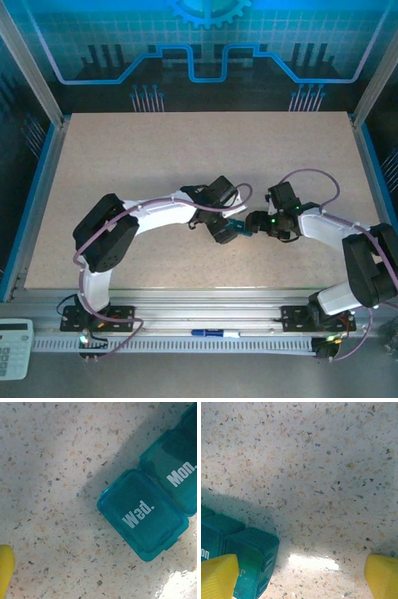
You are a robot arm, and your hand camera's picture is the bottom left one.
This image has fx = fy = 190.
For the small teal pill box at (x=162, y=497), what's the left/right correction for the gripper? I need it in cm.
2.9 centimetres right
What is the projected distance from the fingertips to the small teal pill box at (x=162, y=497) along the approach direction? I need it in cm.
roughly 1.9 centimetres
